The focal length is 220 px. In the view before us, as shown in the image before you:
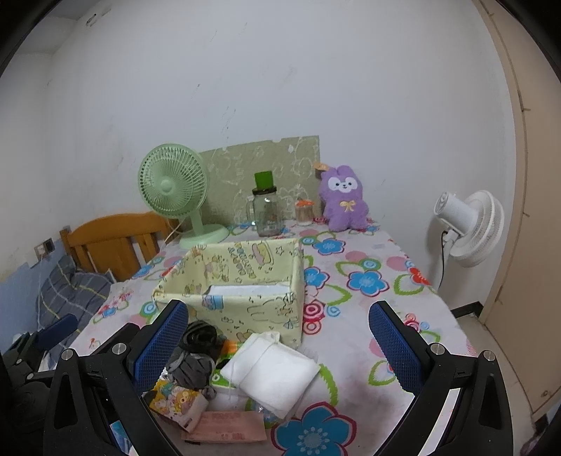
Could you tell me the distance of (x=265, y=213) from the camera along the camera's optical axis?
61.3 centimetres

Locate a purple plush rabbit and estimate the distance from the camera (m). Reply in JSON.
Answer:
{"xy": [344, 198], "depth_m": 0.592}

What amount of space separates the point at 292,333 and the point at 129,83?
103.0 centimetres

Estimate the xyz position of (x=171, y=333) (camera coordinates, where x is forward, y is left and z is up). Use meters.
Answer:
(0.085, 0.050, -0.043)

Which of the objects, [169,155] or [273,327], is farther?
[169,155]

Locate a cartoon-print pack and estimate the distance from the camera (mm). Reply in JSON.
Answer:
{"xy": [175, 403], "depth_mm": 163}

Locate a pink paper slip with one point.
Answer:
[224,426]

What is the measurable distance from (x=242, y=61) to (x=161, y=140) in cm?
41.2

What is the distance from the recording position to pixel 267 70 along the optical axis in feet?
1.810

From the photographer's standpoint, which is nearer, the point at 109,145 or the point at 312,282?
the point at 312,282

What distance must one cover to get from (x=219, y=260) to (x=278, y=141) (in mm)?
466

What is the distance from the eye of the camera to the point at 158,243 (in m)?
0.826

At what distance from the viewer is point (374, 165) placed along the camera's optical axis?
2.166 feet

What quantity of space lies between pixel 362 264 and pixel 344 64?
0.651m

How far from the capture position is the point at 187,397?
17.0 cm

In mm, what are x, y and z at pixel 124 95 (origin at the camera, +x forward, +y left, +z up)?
(565, 643, 602)

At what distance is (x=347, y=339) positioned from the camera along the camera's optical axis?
26.3 cm

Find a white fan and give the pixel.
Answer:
[466, 228]

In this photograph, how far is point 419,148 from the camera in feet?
2.016

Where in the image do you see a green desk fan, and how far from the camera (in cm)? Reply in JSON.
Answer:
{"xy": [175, 189], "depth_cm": 50.8}

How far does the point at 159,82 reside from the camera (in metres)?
0.559

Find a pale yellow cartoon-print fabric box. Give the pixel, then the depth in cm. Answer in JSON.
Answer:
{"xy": [245, 305], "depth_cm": 23.1}

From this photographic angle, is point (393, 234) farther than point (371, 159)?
Yes
